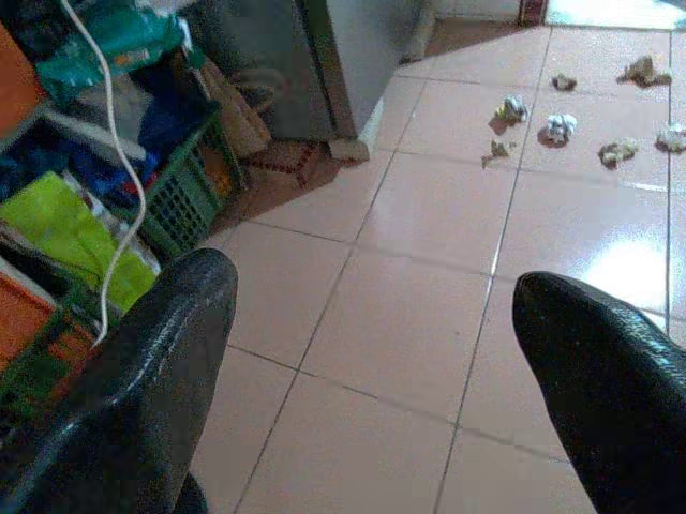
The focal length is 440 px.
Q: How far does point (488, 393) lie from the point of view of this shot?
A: around 71.8 centimetres
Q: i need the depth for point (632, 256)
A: around 78.5 centimetres
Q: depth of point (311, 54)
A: around 81.1 centimetres
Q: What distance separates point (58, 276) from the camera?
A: around 65.3 centimetres
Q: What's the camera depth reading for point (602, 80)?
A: around 100.7 centimetres
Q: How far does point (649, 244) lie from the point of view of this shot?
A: around 79.1 centimetres
